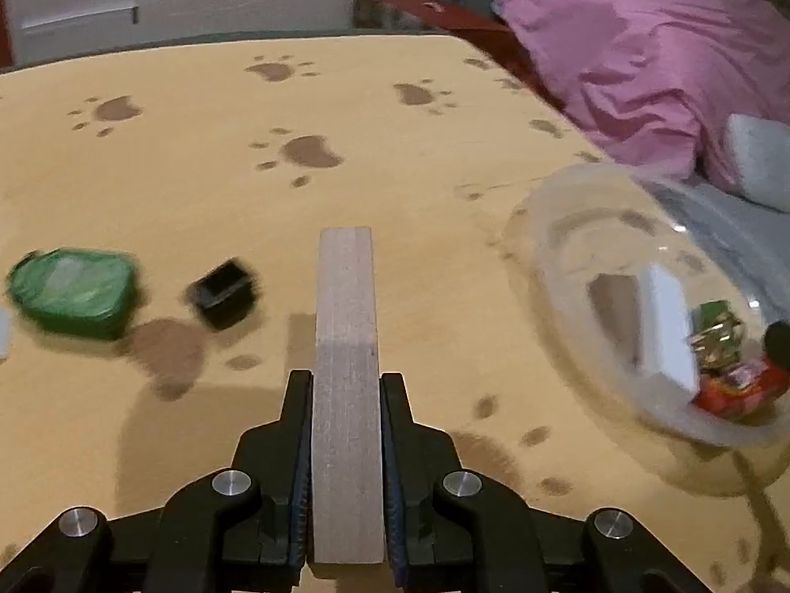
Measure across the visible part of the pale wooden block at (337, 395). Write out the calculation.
True span ≈ 1.4 cm
Opposite edges: (313, 396), (378, 395)
Span in pixels = sqrt((378 - 313)^2 + (396 - 395)^2) = 65 px
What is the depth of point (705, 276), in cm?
30.1
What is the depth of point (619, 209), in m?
0.34
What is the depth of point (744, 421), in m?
0.21
